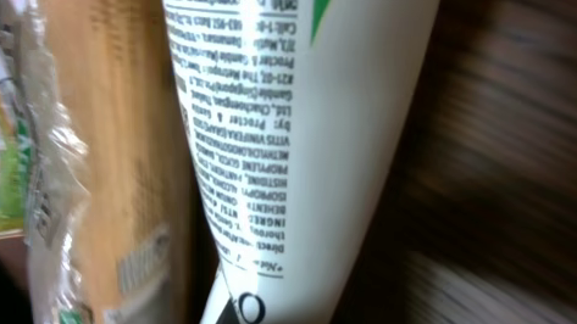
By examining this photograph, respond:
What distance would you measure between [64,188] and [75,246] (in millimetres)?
15

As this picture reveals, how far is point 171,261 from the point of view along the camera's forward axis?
0.378 feet

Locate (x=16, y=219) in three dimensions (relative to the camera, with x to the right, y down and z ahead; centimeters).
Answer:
(-13.8, 2.9, 19.7)

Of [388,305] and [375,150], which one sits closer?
[375,150]

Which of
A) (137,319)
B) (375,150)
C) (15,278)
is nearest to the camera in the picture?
(375,150)

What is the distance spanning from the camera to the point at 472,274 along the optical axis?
94 millimetres

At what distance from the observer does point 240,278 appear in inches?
2.70

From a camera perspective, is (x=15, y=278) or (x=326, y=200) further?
(x=15, y=278)

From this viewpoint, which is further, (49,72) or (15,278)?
(15,278)

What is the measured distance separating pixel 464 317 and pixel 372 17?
81 mm

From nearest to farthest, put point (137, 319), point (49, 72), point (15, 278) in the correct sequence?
point (49, 72)
point (137, 319)
point (15, 278)

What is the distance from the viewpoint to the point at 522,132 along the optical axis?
79 millimetres

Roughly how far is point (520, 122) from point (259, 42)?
0.057 meters

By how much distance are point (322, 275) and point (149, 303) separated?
0.218ft

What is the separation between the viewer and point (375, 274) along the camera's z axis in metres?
0.111

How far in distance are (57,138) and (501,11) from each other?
0.097m

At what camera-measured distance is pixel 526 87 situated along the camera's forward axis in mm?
77

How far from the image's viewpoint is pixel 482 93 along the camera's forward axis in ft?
0.268

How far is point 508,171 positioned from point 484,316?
3.7 cm

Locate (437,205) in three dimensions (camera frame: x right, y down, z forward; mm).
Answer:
(35, 10, 94)

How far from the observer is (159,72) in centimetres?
9.0

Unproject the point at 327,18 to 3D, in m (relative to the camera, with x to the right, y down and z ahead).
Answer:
(0.005, -0.019, 0.051)

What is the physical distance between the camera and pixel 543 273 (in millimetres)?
85
